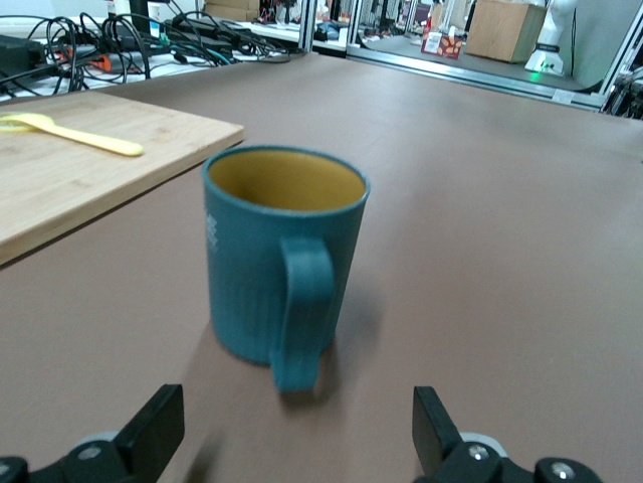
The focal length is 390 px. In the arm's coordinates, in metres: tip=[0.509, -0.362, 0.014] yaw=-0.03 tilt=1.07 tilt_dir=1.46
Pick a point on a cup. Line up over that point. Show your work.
Cup: pixel (286, 252)
Going straight down, the gripper lands at: (295, 429)
Gap right in the picture ≈ -0.012 m
Gap up in the picture ≈ 0.024 m
Picture right, in the arm's axes = (cos(yaw), sin(yaw)) = (cos(-0.03), sin(-0.03)) = (1.000, -0.030)
Picture up, in the arm's axes = (-sin(yaw), cos(yaw)) = (0.030, 1.000)
Move = gap right × picture right + gap up × picture up = -0.012 × (1.000, -0.030) + 0.024 × (0.030, 1.000) = (-0.011, 0.024) m
Goal = tip + move = (0.509, -0.362) + (-0.011, 0.024) = (0.498, -0.338) m
Distance to move = √((-0.011)² + 0.024²) = 0.026 m
Lined up before the move (within 0.02 m)? 0.026 ≥ 0.02, so no
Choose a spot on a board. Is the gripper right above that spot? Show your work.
Board: pixel (80, 170)
Going straight down, the gripper lands at: (295, 429)
Gap right in the picture ≈ -0.197 m
Gap up in the picture ≈ 0.211 m
Picture right, in the arm's axes = (cos(yaw), sin(yaw)) = (cos(-0.03), sin(-0.03)) = (1.000, -0.030)
Picture up, in the arm's axes = (-sin(yaw), cos(yaw)) = (0.030, 1.000)
Move = gap right × picture right + gap up × picture up = -0.197 × (1.000, -0.030) + 0.211 × (0.030, 1.000) = (-0.191, 0.217) m
Goal = tip + move = (0.509, -0.362) + (-0.191, 0.217) = (0.318, -0.145) m
Distance to move = √((-0.191)² + 0.217²) = 0.289 m
Lined up (within 0.02 m)? 0.289 ≥ 0.02, so no
